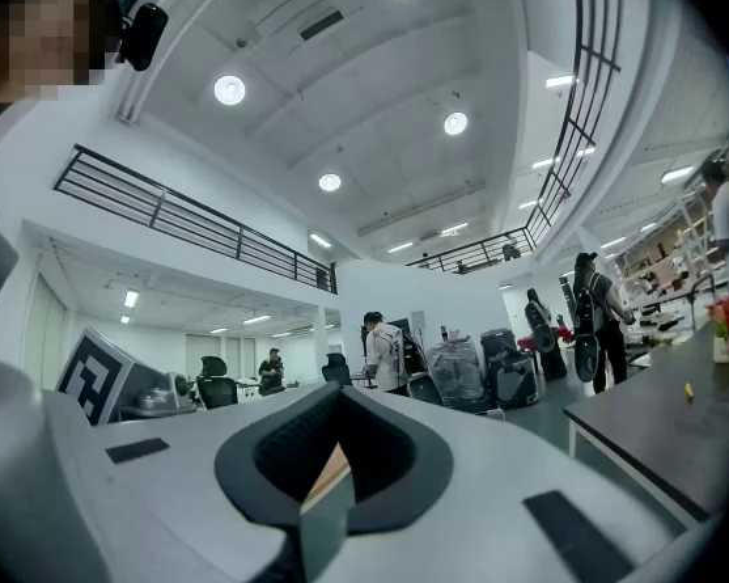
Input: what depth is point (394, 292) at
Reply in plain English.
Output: That's 4.80m.
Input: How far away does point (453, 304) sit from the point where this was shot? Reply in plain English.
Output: That's 4.24m.
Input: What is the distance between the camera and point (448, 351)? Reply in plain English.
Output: It's 2.80m away.
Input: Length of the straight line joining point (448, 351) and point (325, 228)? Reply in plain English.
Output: Around 4.85m, point to point.
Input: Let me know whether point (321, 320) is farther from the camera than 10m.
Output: no
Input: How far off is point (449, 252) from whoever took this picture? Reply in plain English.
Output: Looks like 6.18m.
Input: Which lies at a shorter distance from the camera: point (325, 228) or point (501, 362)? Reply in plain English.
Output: Point (501, 362) is the nearer one.
